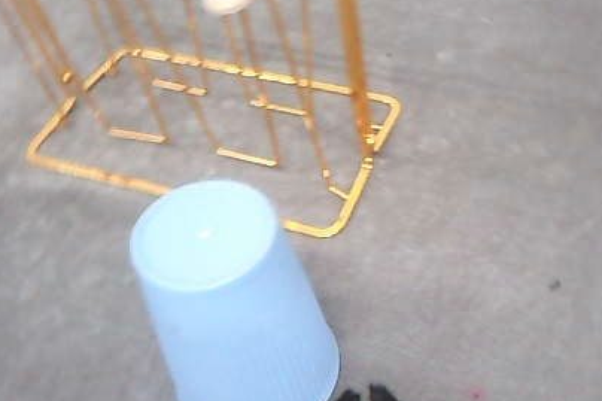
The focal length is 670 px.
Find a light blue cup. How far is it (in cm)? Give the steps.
Location: (246, 337)
Edge pixels: (158, 336), (310, 286)
Apparent size = √((310 − 158)² + (336 − 286)²) = 160 px
True size ≈ 6.6 cm
Distance = focal length × true size / apparent size = 670 × 6.6 / 160 = 27.6 cm
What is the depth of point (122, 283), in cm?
38.3
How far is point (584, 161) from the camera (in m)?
0.41
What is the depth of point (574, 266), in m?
0.37
